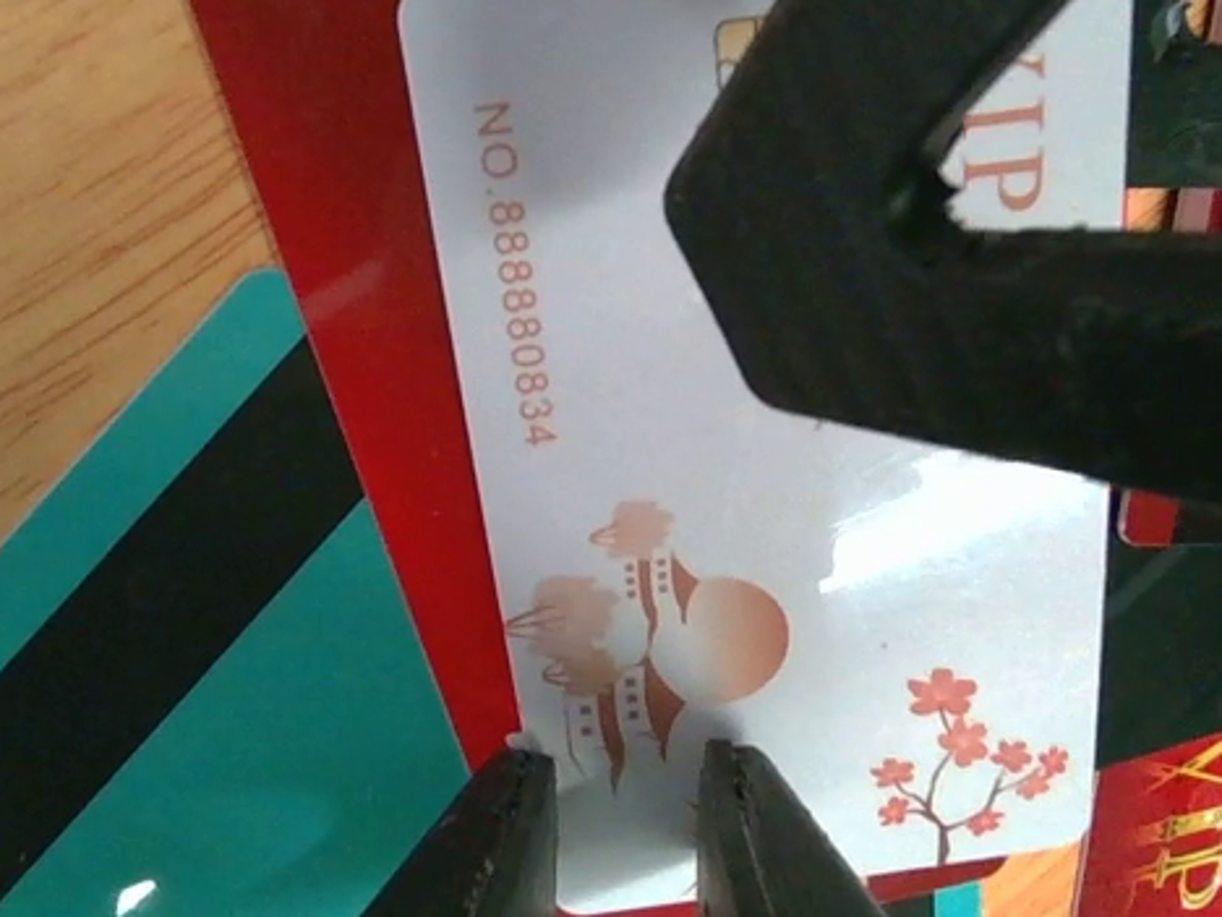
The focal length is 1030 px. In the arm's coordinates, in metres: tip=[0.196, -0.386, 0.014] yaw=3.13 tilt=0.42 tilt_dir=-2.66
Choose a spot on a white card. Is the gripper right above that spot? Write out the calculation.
White card: pixel (737, 568)
Going straight down, the gripper lands at: (626, 801)
Offset right in the picture ≈ 0.010 m
Offset up in the picture ≈ 0.022 m
Picture right, in the arm's axes = (cos(yaw), sin(yaw)) = (cos(3.13), sin(3.13)) = (-1.000, 0.012)
Picture up, in the arm's axes = (-sin(yaw), cos(yaw)) = (-0.012, -1.000)
Move = offset right × picture right + offset up × picture up = 0.010 × (-1.000, 0.012) + 0.022 × (-0.012, -1.000) = (-0.010, -0.022) m
New position = tip + move = (0.196, -0.386) + (-0.010, -0.022) = (0.186, -0.408) m
Length of the move = √((-0.010)² + (-0.022)²) = 0.024 m
Lined up (within 0.02 m)? 0.024 ≥ 0.02, so no
